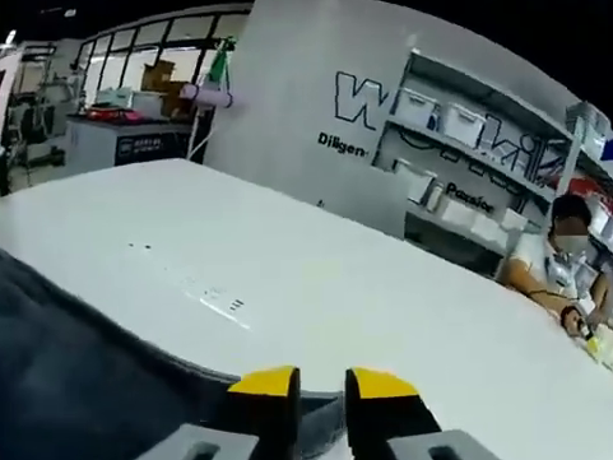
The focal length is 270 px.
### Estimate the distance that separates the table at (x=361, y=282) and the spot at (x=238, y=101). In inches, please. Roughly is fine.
101in.

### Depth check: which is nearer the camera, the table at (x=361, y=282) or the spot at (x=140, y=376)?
The spot at (x=140, y=376).

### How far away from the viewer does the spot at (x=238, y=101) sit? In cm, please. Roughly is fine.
250cm.

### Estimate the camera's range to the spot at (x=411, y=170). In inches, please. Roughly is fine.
74in.

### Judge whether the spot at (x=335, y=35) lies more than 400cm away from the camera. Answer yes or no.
No.

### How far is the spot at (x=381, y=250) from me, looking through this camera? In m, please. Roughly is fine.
0.73m.

